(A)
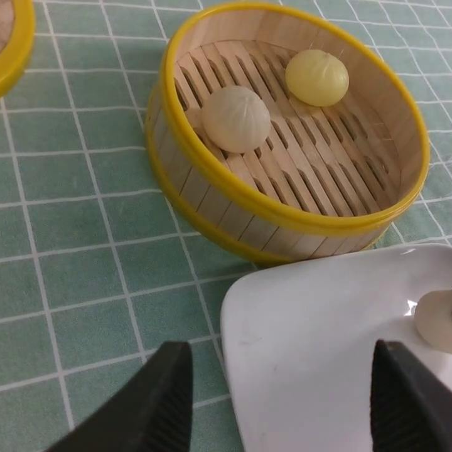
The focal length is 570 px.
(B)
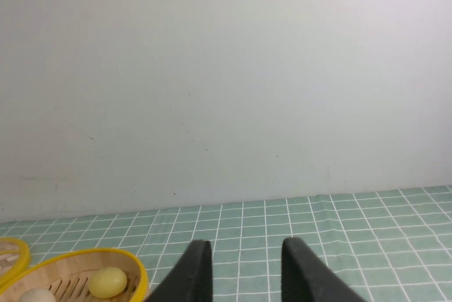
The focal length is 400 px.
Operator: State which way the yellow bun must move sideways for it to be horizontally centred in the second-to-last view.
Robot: left
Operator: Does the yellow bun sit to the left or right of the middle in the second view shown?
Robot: left
